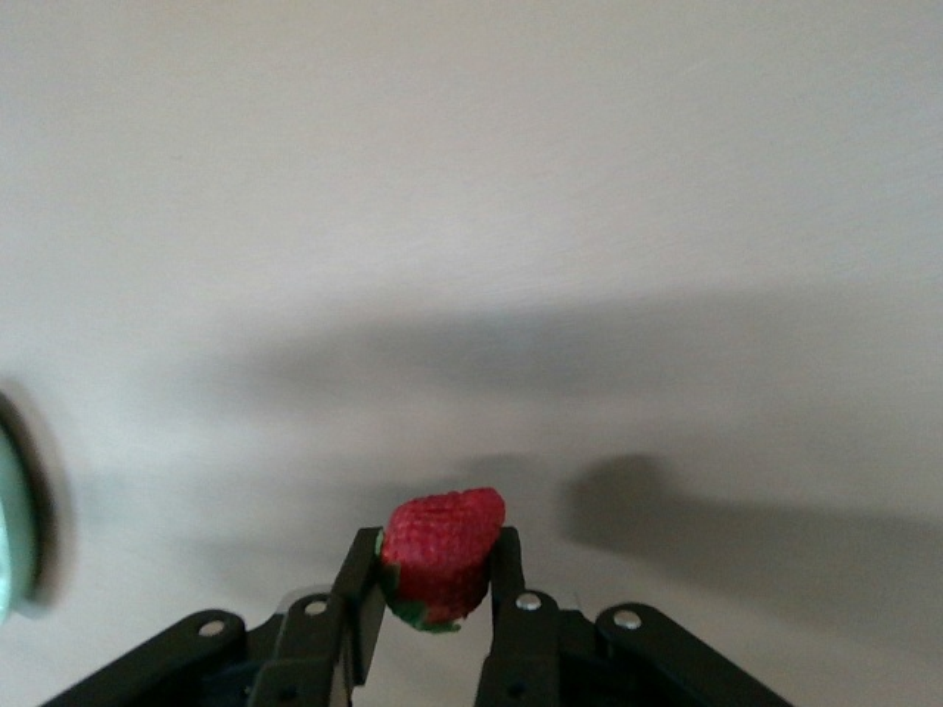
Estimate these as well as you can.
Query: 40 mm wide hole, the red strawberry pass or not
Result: Yes.
